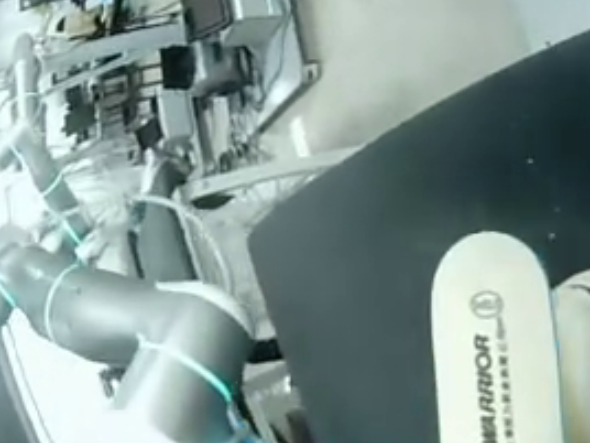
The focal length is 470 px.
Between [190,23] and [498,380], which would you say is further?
[190,23]

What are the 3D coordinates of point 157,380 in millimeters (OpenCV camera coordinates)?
(-121, 120, 364)

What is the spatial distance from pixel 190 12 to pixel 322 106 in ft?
2.37

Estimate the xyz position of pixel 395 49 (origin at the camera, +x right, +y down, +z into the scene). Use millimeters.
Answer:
(278, -573, 1444)

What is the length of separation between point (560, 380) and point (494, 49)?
45.33 inches

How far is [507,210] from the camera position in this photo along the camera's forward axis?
297mm

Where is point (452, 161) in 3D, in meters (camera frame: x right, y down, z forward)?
(0.115, -0.047, 0.337)

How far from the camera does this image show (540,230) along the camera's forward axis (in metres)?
0.28

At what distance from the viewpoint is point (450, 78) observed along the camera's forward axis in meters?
1.26

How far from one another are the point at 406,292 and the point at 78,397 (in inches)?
213.03

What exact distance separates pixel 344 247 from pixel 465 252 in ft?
1.01

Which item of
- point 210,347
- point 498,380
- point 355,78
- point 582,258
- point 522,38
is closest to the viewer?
point 498,380

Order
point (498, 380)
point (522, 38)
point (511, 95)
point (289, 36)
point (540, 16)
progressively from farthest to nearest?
1. point (289, 36)
2. point (522, 38)
3. point (540, 16)
4. point (511, 95)
5. point (498, 380)

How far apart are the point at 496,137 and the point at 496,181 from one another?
3.2 cm

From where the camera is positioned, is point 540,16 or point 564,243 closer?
point 564,243

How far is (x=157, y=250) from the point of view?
5.656 feet

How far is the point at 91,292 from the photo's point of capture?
455mm

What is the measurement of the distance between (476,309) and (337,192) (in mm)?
313

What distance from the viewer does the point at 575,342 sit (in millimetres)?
213

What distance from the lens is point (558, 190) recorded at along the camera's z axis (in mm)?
258

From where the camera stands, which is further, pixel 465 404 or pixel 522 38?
pixel 522 38

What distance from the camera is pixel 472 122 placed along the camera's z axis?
0.31 meters

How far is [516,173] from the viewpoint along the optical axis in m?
0.29
